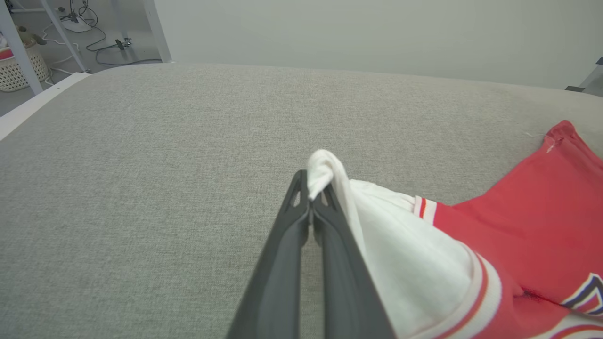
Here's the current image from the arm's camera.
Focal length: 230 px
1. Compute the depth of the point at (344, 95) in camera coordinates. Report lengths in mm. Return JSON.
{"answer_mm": 311}
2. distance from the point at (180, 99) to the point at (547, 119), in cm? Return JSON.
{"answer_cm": 51.1}
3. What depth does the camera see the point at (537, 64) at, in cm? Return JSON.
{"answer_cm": 57.8}
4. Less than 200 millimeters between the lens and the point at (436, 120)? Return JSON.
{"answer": false}
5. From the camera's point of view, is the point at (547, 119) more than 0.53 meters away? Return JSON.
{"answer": false}
